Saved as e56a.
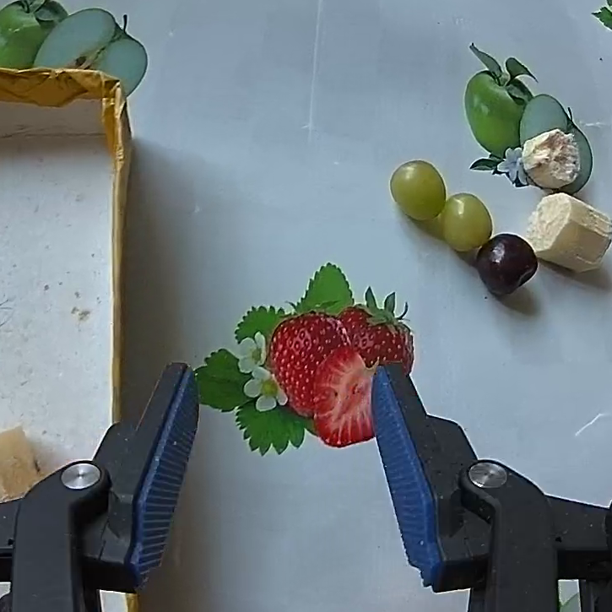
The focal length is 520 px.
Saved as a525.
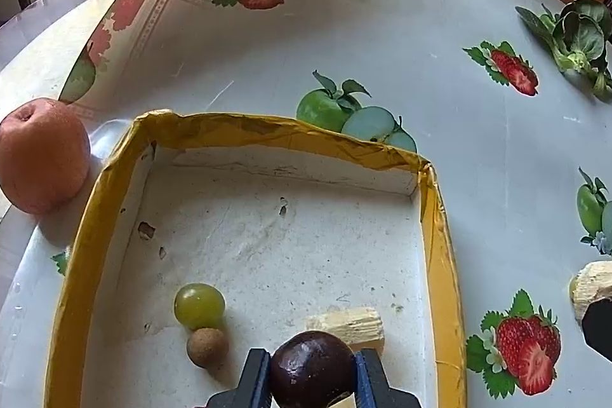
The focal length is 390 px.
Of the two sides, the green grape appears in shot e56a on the right.
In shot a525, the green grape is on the left.
